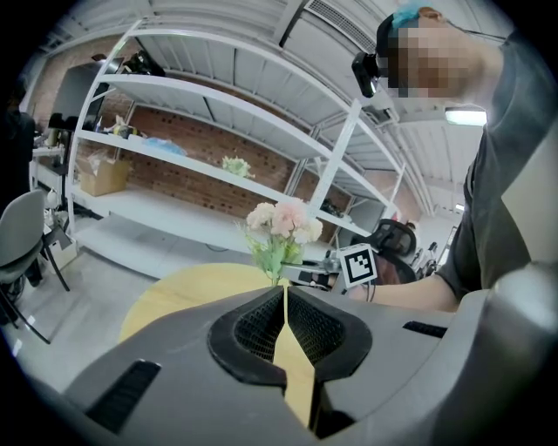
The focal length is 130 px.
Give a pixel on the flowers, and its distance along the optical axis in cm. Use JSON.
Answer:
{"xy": [283, 223], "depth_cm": 23.5}

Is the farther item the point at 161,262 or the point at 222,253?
the point at 222,253

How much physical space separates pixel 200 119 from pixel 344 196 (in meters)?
1.979

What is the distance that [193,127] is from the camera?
983mm

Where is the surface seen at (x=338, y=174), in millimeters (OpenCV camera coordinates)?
(610, -510, 1281)

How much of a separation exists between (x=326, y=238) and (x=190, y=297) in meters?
1.909

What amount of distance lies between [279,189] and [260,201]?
0.857 feet

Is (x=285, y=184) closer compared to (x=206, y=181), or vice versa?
(x=206, y=181)

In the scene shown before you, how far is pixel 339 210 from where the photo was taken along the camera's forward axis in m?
1.278

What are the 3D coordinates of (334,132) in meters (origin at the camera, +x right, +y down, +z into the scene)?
(0.571, -0.964, 1.191)

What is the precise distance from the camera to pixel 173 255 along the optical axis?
97.4 cm

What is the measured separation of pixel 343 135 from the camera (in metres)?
0.820

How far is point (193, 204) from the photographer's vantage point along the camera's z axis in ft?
3.984

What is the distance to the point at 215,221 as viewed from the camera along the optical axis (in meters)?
1.080

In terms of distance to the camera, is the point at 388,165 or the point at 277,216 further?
the point at 388,165

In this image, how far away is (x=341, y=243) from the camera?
70.15 inches

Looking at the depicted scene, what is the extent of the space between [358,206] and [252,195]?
1.457 meters

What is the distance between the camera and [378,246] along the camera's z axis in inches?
22.27
